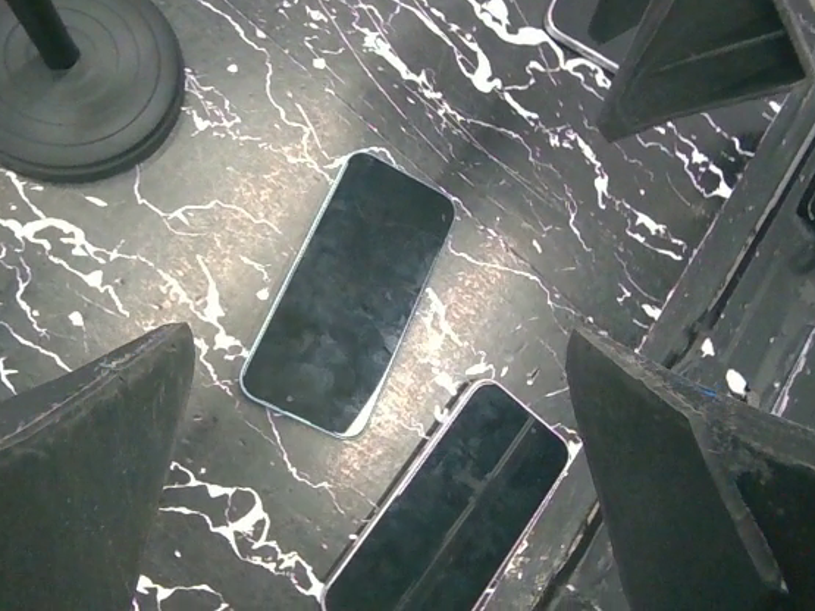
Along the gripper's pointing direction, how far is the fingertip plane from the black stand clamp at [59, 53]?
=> 18.0 cm.
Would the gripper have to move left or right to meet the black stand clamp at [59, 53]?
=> Left.
